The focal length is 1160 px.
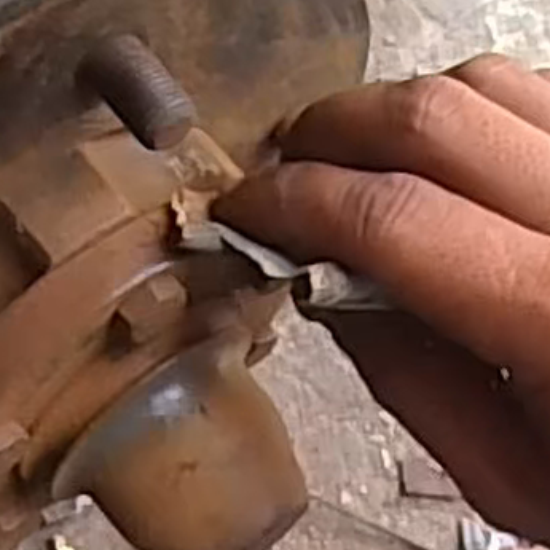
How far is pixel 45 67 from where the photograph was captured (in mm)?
231

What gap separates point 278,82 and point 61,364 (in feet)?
0.335

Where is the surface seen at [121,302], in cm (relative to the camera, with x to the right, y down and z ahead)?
(-3.3, 0.6, 24.9)

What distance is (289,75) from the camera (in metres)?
0.310

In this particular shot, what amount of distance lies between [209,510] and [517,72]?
0.396ft

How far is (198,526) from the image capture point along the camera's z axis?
0.268 m

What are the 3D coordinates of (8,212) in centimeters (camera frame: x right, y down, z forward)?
(-5.8, -1.4, 25.3)

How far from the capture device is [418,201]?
22.7cm

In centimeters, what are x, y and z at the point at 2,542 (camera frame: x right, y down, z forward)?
(-6.9, 6.7, 29.5)

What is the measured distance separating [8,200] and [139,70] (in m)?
0.043

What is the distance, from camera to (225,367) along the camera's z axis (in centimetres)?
28.9

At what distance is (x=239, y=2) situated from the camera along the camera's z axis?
26.3 centimetres

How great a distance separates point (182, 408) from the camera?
0.270 meters

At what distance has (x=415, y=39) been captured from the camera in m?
0.782

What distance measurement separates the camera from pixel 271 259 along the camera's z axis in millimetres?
242
